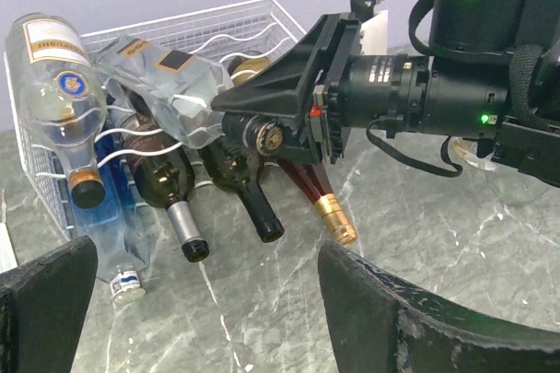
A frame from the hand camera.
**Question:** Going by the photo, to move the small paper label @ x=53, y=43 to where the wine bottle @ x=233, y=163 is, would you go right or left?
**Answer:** right

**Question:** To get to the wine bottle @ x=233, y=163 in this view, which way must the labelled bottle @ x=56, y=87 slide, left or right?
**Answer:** right

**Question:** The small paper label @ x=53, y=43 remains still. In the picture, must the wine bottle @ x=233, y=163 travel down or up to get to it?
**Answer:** up

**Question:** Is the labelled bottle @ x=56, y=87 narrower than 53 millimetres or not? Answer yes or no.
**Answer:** no

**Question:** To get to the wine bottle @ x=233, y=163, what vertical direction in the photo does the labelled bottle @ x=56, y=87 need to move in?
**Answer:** down

